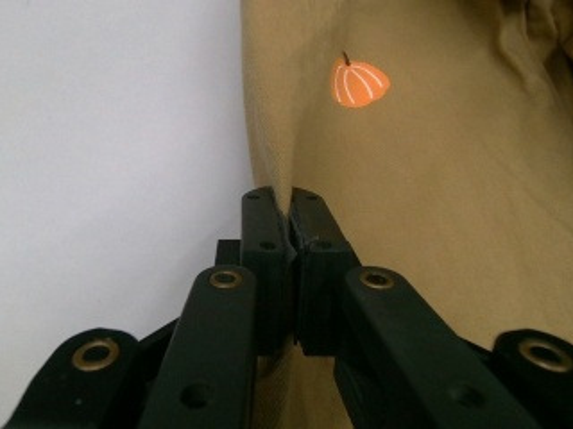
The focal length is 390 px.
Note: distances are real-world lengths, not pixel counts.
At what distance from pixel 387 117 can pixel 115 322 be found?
4.65 inches

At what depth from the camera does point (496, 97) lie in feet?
0.522

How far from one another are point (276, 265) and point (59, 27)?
7.06 inches

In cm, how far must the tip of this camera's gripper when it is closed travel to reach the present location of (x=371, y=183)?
3.5

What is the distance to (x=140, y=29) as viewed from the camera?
0.180 metres

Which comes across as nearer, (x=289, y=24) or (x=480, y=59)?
(x=289, y=24)

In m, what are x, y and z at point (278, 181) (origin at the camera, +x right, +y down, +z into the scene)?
(-0.002, -0.009, 0.108)

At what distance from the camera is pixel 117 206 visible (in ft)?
0.441

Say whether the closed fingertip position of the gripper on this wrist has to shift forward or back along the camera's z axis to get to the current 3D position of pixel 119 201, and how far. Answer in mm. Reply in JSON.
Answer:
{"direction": "forward", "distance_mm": 24}

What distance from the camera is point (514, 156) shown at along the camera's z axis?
0.462 ft

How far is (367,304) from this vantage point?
0.066 metres

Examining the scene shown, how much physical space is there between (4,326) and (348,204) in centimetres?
11.4

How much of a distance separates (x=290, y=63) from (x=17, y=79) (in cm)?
12.3

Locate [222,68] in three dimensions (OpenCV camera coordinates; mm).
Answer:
(-28, -64, 169)

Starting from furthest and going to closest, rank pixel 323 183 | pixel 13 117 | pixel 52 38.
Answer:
pixel 52 38, pixel 13 117, pixel 323 183

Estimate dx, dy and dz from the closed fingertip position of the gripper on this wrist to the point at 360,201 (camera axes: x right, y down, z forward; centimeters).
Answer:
(2.4, -0.6, 1.3)

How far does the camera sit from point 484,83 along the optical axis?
16.3 centimetres

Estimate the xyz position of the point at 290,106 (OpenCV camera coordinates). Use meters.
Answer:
(0.001, -0.037, 0.133)

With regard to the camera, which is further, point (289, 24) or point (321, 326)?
point (289, 24)

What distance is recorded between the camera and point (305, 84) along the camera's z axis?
5.61 inches

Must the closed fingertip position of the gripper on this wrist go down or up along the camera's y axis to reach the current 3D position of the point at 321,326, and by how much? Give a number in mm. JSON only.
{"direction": "down", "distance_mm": 21}

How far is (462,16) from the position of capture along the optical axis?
0.590 feet

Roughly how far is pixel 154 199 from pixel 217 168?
2.6 centimetres

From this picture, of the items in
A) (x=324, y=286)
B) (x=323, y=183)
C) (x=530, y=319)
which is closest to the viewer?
(x=324, y=286)

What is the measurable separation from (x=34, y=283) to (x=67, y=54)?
0.364ft

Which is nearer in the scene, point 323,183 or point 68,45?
point 323,183

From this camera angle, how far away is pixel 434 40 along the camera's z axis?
17.3 cm
